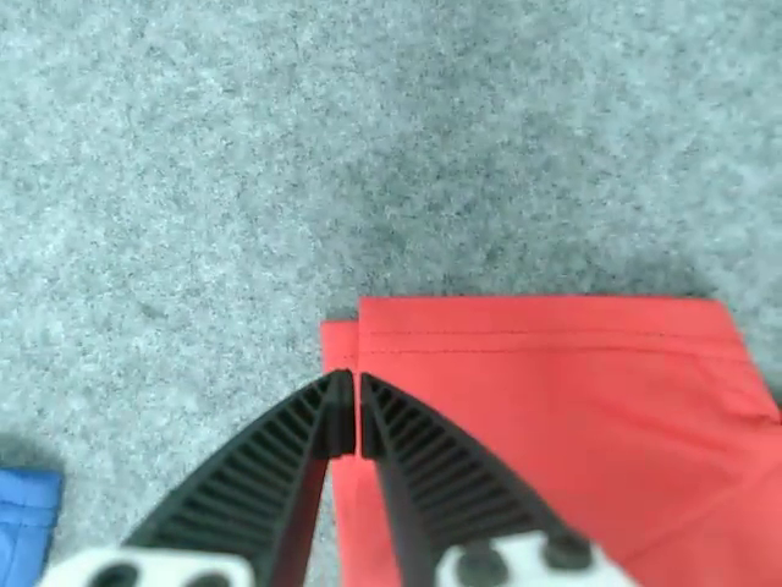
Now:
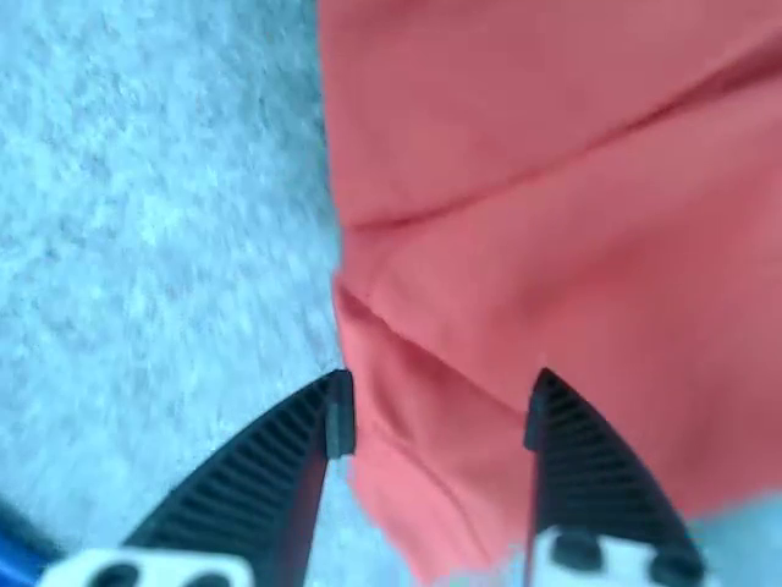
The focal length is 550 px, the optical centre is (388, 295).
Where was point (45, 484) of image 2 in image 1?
out of view
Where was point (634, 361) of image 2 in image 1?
out of view
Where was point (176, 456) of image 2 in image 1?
out of view
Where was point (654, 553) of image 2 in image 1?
on the gripper
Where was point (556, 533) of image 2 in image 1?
on the gripper
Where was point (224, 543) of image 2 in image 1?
on the gripper
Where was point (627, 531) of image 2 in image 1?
on the gripper
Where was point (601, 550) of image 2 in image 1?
on the gripper
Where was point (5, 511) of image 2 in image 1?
out of view
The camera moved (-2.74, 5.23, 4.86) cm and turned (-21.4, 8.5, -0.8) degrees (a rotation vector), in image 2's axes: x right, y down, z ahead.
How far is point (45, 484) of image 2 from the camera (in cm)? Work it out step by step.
Match in image 1: out of view, so can't triangulate
Depth ≈ 18.3 cm
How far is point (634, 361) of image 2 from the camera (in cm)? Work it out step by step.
Match in image 1: out of view, so can't triangulate
Depth ≈ 16.3 cm
